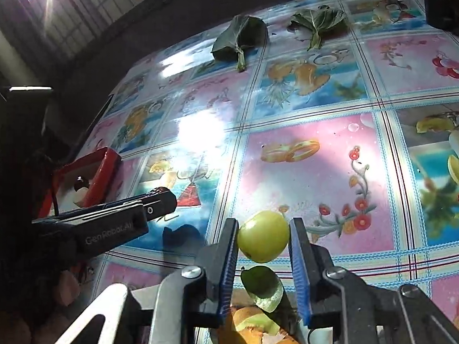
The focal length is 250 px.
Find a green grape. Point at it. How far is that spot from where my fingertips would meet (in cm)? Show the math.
Where the fingertips would meet: pixel (264, 232), depth: about 12.9 cm
Green grape: pixel (263, 236), depth: about 10.9 cm
Ahead = object depth - fingertip depth = 10.9 - 12.9 = -2.0 cm
Right of the fingertips: about 0.0 cm
Down from the fingertips: about -0.4 cm
Total distance = sqrt(ahead^2 + right^2 + down^2) = sqrt((-2.0)^2 + 0.0^2 + (-0.4)^2) = 2.0 cm
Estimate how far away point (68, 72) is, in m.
1.444
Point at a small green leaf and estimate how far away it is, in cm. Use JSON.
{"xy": [261, 283], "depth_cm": 15.3}
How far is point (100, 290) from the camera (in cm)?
19.9
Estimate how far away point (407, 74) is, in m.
0.220
